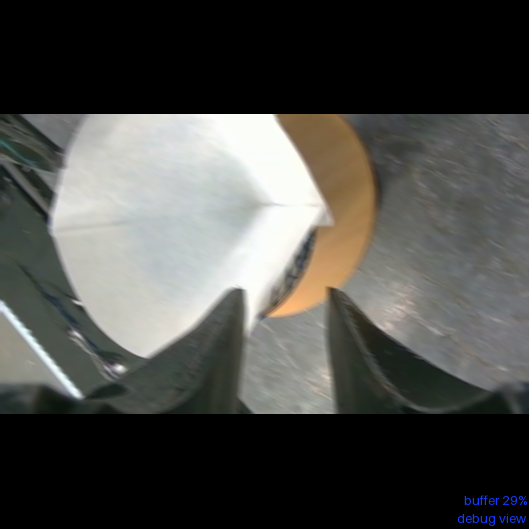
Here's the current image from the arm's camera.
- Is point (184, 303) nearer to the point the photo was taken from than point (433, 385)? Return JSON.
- {"estimate": false}
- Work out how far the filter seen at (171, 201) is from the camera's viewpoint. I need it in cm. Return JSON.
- {"estimate_cm": 18.2}
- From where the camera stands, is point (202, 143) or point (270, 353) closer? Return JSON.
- {"estimate": "point (202, 143)"}
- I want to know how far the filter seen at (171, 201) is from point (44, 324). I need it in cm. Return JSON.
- {"estimate_cm": 39.7}
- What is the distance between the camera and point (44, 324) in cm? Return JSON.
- {"estimate_cm": 51.5}
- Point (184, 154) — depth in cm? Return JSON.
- {"estimate_cm": 17.5}
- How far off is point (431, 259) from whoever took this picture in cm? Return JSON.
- {"estimate_cm": 34.8}
